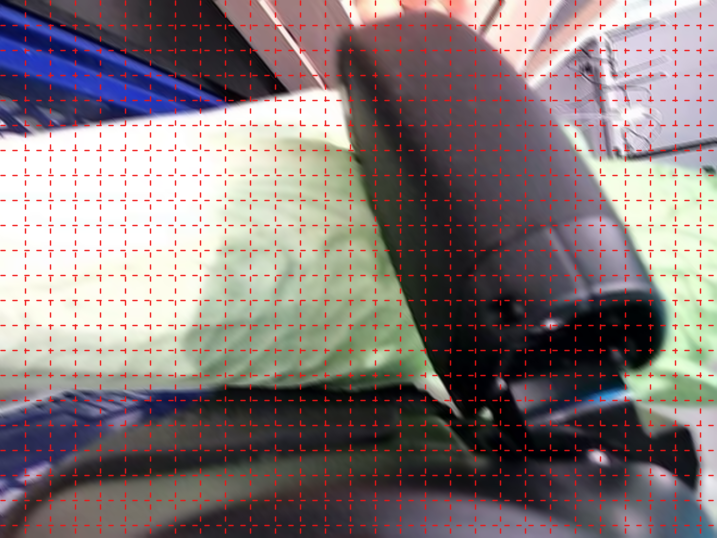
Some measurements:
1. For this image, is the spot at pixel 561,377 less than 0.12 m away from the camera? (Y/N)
Y
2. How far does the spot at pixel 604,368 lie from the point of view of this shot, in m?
0.056
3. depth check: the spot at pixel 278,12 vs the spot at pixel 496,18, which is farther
spot at pixel 496,18
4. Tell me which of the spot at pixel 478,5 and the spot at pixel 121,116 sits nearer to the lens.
spot at pixel 121,116
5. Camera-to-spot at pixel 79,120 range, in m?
0.293
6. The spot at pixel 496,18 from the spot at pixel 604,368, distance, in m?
0.437
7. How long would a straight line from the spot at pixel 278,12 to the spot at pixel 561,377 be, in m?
0.308
